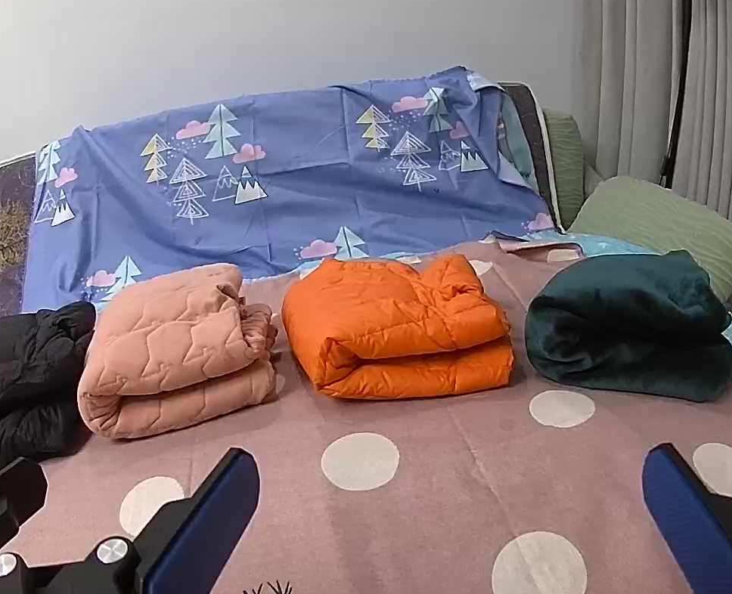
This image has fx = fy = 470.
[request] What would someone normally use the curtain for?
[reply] It is normally used to cover a window, blocking light and giving privacy.
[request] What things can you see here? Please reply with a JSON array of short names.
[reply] ["black folded garment", "peach quilted folded garment", "orange quilted folded garment", "dark teal folded cloth", "pink cover with white dots", "blue sheet with trees and clouds", "green pillow", "grey curtain", "wall", "gripper fingers"]
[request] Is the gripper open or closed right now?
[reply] The gripper is open, with its two fingers spread wide apart.
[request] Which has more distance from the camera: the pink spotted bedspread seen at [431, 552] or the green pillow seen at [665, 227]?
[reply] The green pillow
